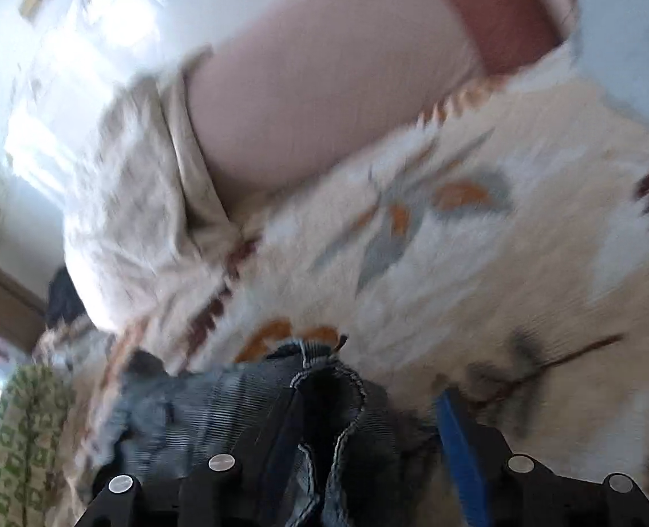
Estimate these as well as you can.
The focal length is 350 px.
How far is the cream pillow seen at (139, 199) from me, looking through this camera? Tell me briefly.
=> Depth: 41.2 centimeters.
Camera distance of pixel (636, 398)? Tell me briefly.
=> Roughly 9.3 centimeters.
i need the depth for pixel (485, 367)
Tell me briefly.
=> Close to 14.7 centimeters.
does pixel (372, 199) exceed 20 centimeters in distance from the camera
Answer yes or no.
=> yes
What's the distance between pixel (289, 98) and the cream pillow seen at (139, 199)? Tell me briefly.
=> roughly 22.9 centimeters
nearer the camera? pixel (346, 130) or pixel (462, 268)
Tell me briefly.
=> pixel (462, 268)
